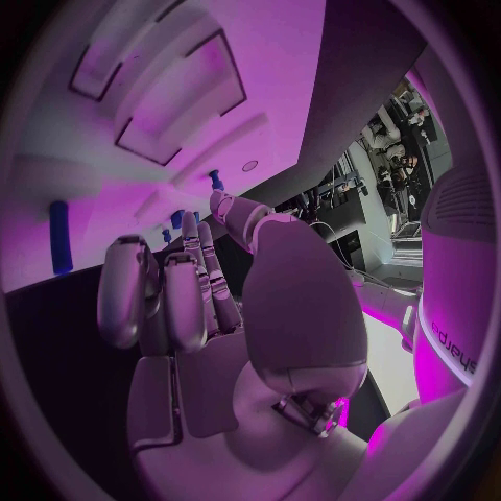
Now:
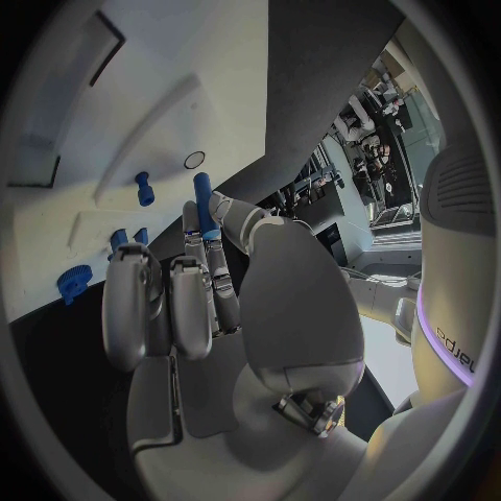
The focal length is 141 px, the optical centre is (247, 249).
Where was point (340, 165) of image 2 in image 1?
[365, 172]
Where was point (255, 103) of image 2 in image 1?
[296, 130]
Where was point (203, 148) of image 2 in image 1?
[257, 158]
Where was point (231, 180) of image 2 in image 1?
[266, 181]
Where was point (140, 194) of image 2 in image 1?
[213, 185]
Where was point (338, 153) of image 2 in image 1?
[363, 160]
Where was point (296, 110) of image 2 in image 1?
[326, 131]
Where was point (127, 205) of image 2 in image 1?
[196, 192]
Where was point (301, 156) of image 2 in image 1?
[326, 164]
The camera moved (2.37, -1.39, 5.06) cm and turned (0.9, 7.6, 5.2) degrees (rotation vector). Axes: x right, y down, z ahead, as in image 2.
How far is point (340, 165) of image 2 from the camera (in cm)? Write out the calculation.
Same point in image 1: (365, 172)
Lens distortion: too large to triangulate
Depth by eye ≈ 237.9 cm
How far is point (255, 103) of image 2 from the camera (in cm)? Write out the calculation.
Same point in image 1: (296, 130)
Lens distortion: too large to triangulate
Depth by eye ≈ 10.3 cm
